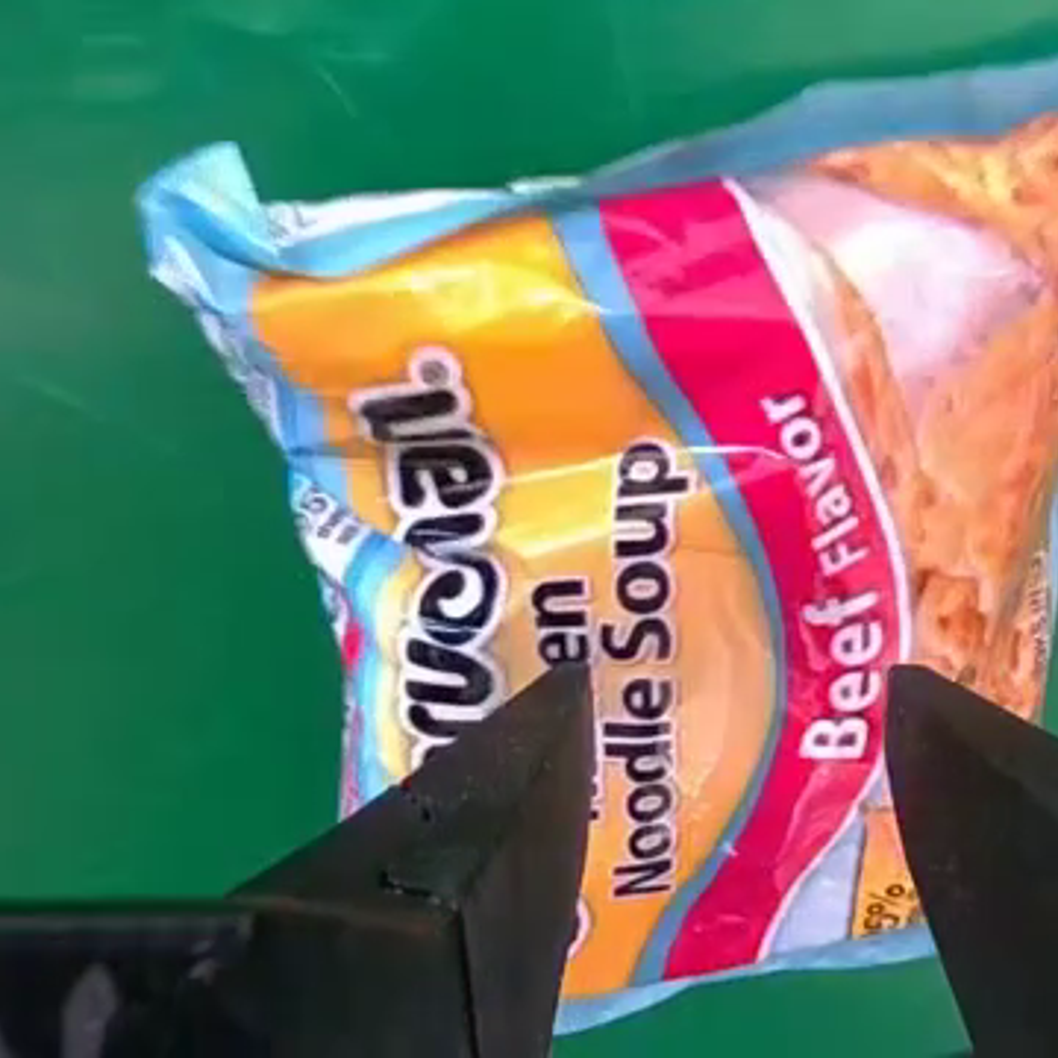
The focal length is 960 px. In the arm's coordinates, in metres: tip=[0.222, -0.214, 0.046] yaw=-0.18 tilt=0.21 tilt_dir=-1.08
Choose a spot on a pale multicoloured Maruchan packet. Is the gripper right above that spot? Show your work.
Pale multicoloured Maruchan packet: at (668, 395)
Where the gripper would land: (734, 676)
Gap right in the picture ~ -0.007 m
Gap up in the picture ~ 0.034 m
Picture right, in the arm's axes = (cos(yaw), sin(yaw)) = (cos(-0.18), sin(-0.18)) = (0.984, -0.179)
Picture up, in the arm's axes = (-sin(yaw), cos(yaw)) = (0.179, 0.984)
Move = gap right * picture right + gap up * picture up = -0.007 * (0.984, -0.179) + 0.034 * (0.179, 0.984) = (-0.001, 0.035) m
Goal = tip + move = (0.222, -0.214) + (-0.001, 0.035) = (0.221, -0.179) m
Distance to move = sqrt((-0.001)**2 + 0.035**2) = 0.035 m
Lined up (within 0.02 m)? 0.035 >= 0.02, so no
